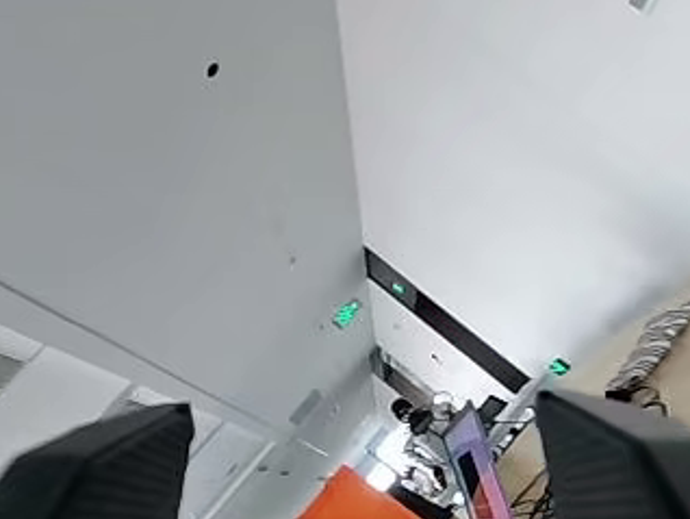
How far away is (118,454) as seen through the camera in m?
0.073

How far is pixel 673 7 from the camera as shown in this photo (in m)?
1.328

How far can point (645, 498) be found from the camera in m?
0.066

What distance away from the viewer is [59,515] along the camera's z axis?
0.199 ft

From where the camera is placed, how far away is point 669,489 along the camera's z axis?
2.56 inches
